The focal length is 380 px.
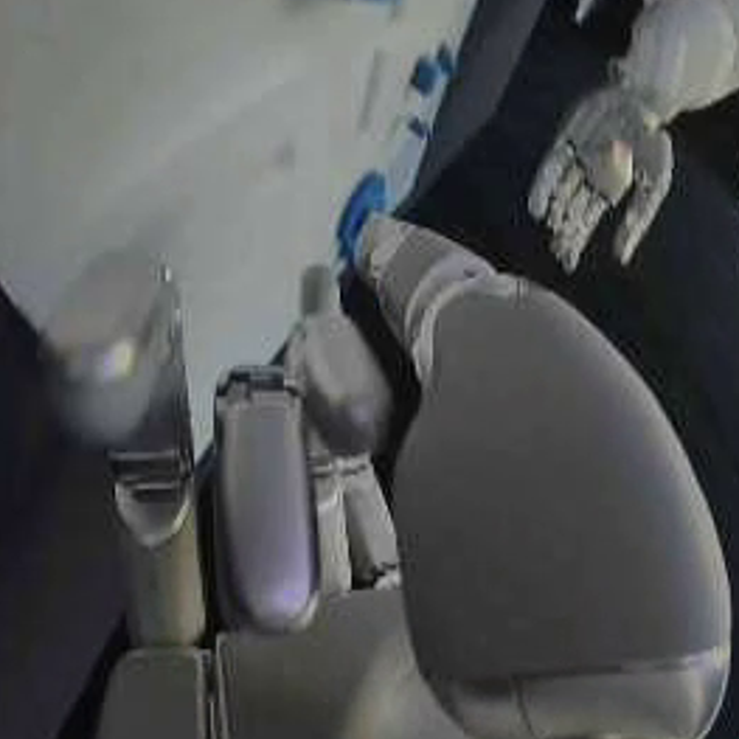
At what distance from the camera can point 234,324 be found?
0.785 ft

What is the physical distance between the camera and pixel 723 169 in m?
1.736

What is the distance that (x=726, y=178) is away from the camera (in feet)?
5.744

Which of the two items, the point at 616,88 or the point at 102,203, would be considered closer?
the point at 102,203

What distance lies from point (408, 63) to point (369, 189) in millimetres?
92

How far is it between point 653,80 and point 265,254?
1.232 feet

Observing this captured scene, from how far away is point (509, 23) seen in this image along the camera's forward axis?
440 mm

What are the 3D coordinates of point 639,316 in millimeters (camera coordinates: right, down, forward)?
(934, -149, 1093)

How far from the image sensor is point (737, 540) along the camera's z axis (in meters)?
0.935

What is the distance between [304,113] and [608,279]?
1.254m

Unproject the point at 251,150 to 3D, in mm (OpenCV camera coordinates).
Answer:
(-57, -82, 164)

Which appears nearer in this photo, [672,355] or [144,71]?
[144,71]

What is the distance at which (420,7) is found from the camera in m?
0.203

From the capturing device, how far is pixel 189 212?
149 mm

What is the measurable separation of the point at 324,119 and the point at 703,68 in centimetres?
36.6

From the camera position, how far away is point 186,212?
14.8cm

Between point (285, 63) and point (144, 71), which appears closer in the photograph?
point (144, 71)
